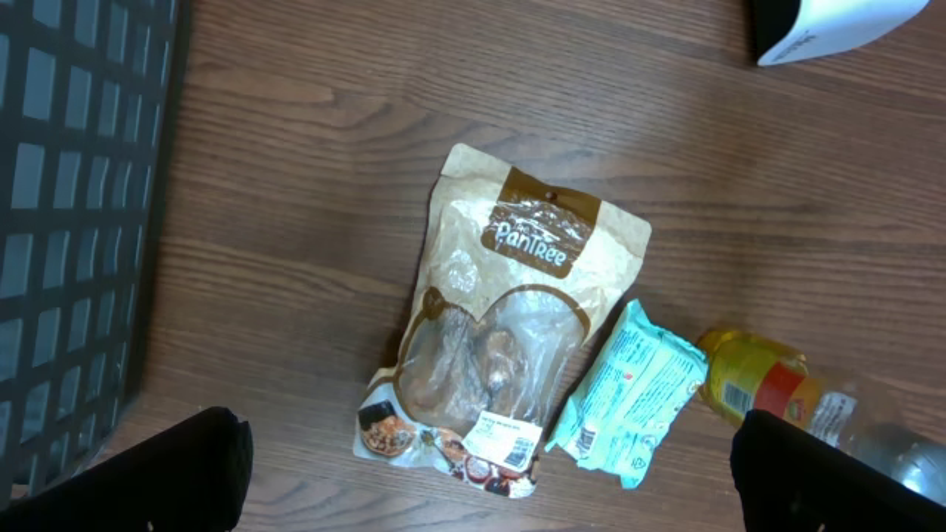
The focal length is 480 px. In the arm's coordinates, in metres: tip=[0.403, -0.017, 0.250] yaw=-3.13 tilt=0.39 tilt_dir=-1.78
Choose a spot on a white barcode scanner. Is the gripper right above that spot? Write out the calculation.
White barcode scanner: at (806, 28)
Going straight down, the gripper lands at: (444, 291)
Offset right in the image ≈ 0.223 m
Offset up in the image ≈ 0.167 m
Image right, in the arm's axes = (cos(yaw), sin(yaw)) = (cos(-3.13), sin(-3.13)) = (-1.000, -0.012)
Image up, in the arm's axes = (-sin(yaw), cos(yaw)) = (0.012, -1.000)
Move = offset right × image right + offset up × image up = 0.223 × (-1.000, -0.012) + 0.167 × (0.012, -1.000) = (-0.221, -0.170) m
New position = tip + move = (0.403, -0.017) + (-0.221, -0.170) = (0.182, -0.187) m
Length of the move = √((-0.221)² + (-0.170)²) = 0.279 m
Lined up (within 0.02 m)? 0.279 ≥ 0.02, so no
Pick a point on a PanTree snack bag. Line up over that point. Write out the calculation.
PanTree snack bag: at (534, 249)
Going straight down, the gripper lands at: (444, 291)
Offset right in the image ≈ 0.062 m
Offset up in the image ≈ 0.028 m
Image right, in the arm's axes = (cos(yaw), sin(yaw)) = (cos(-3.13), sin(-3.13)) = (-1.000, -0.012)
Image up, in the arm's axes = (-sin(yaw), cos(yaw)) = (0.012, -1.000)
Move = offset right × image right + offset up × image up = 0.062 × (-1.000, -0.012) + 0.028 × (0.012, -1.000) = (-0.062, -0.029) m
New position = tip + move = (0.403, -0.017) + (-0.062, -0.029) = (0.341, -0.046) m
Length of the move = √((-0.062)² + (-0.029)²) = 0.068 m
Lined up already (within 0.02 m)? 0.068 ≥ 0.02, so no
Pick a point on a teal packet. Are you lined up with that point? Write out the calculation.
Teal packet: at (645, 377)
Going straight down, the gripper lands at: (444, 291)
Offset right in the image ≈ 0.140 m
Offset up in the image ≈ -0.061 m
Image right, in the arm's axes = (cos(yaw), sin(yaw)) = (cos(-3.13), sin(-3.13)) = (-1.000, -0.012)
Image up, in the arm's axes = (-sin(yaw), cos(yaw)) = (0.012, -1.000)
Move = offset right × image right + offset up × image up = 0.140 × (-1.000, -0.012) + (-0.061) × (0.012, -1.000) = (-0.141, 0.059) m
New position = tip + move = (0.403, -0.017) + (-0.141, 0.059) = (0.262, 0.042) m
Length of the move = √((-0.141)² + 0.059²) = 0.153 m
Lined up (within 0.02 m)? 0.153 ≥ 0.02, so no
